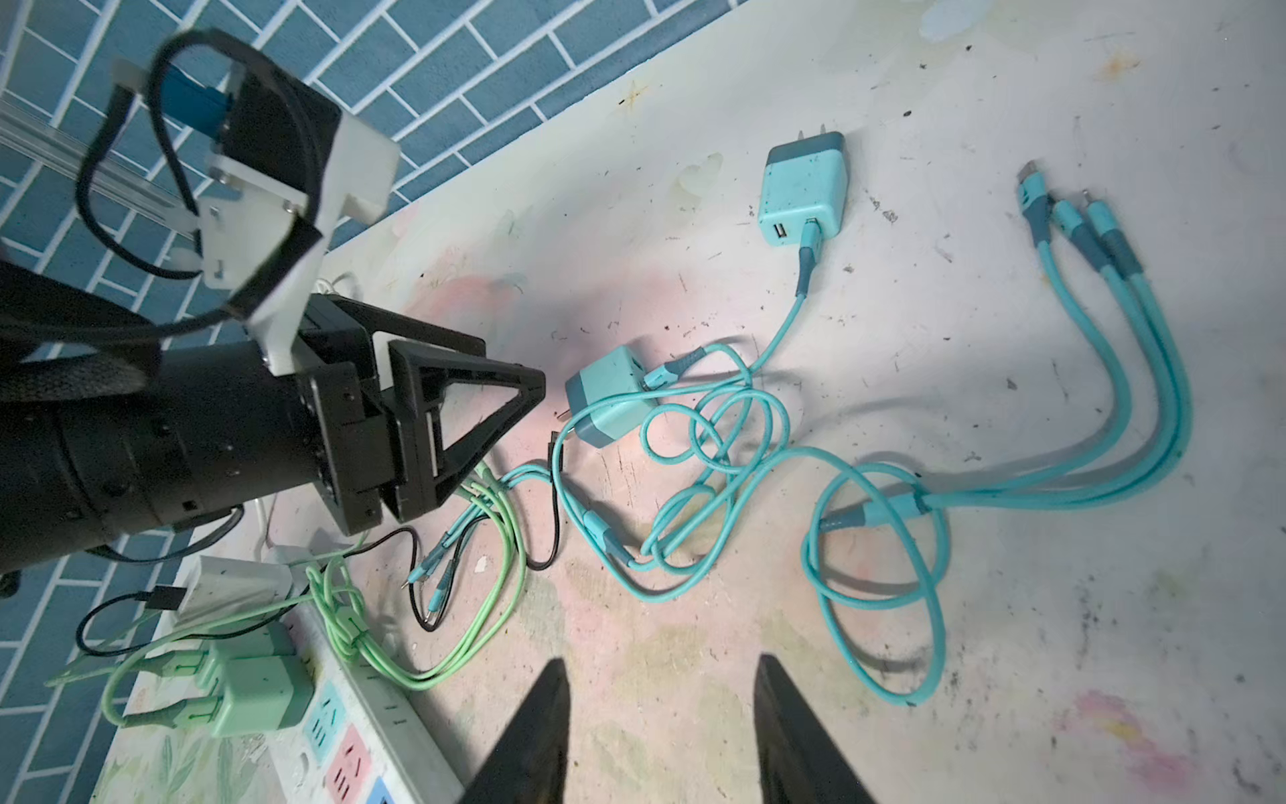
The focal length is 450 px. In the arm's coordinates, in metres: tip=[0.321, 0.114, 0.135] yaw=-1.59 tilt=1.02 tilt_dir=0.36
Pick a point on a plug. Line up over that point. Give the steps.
Plug: pixel (613, 375)
Where the gripper would land: (800, 664)
Offset right in the picture: about -0.079 m
Offset up in the picture: about 0.139 m
Picture right, in the arm's axes = (cos(yaw), sin(yaw)) = (cos(-1.59), sin(-1.59)) = (-0.019, -1.000)
Picture up, in the arm's axes = (-sin(yaw), cos(yaw)) = (1.000, -0.019)
Move = offset right * picture right + offset up * picture up = -0.079 * (-0.019, -1.000) + 0.139 * (1.000, -0.019) = (0.141, 0.076) m
Target = tip + move = (0.321, 0.114) + (0.141, 0.076) = (0.462, 0.190) m
Distance to move = sqrt(0.141^2 + 0.076^2) = 0.160 m
Lined up already (within 0.02 m)? 0.160 >= 0.02, so no
